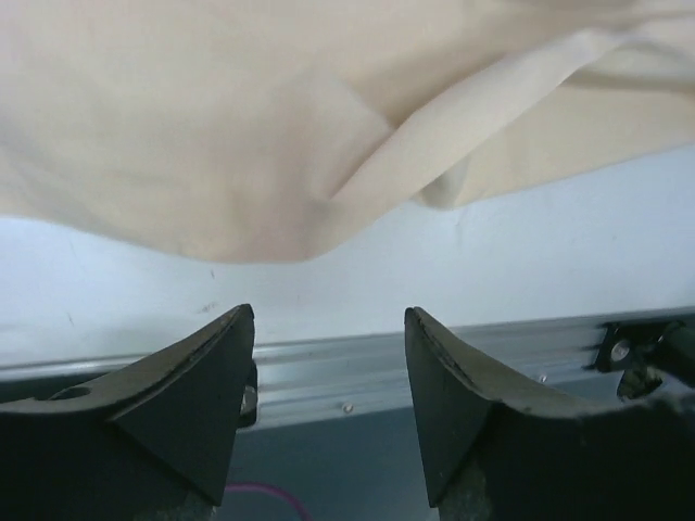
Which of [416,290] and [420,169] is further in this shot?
[416,290]

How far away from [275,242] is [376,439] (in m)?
0.248

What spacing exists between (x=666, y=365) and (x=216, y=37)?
583mm

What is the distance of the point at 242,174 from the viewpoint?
0.967ft

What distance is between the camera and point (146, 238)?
0.962ft

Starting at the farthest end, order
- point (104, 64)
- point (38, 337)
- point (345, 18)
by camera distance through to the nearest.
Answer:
point (38, 337) → point (345, 18) → point (104, 64)

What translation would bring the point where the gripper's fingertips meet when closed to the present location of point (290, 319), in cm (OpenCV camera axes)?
(-4.0, 2.8, 20.5)

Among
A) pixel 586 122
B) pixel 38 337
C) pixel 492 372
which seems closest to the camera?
pixel 492 372

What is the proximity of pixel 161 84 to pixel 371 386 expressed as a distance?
309mm

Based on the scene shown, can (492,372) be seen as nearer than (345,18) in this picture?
Yes

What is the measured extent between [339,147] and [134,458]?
0.271 meters

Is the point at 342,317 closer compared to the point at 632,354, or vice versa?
the point at 342,317

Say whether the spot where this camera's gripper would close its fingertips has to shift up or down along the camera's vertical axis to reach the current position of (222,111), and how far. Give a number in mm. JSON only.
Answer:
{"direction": "up", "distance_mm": 117}

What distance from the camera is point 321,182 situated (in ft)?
1.034

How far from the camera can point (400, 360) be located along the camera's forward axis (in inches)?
16.21

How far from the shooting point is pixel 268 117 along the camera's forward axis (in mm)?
286

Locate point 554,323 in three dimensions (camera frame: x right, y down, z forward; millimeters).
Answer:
(226, 63, 460)

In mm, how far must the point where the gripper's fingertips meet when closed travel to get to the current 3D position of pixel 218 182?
180

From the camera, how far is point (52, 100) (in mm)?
246

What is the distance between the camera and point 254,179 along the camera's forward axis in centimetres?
29.9

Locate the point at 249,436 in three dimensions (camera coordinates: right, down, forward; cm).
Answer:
(-8.8, 15.8, 39.2)

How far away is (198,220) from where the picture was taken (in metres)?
0.299

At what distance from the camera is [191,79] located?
264 mm

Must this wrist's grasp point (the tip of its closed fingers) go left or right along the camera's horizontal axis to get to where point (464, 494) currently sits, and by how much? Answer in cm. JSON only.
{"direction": "right", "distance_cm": 2.6}

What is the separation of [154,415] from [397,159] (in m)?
0.279

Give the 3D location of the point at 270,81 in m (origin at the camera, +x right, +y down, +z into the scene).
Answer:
(-0.049, -0.120, 0.278)

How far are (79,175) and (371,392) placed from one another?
0.304 meters
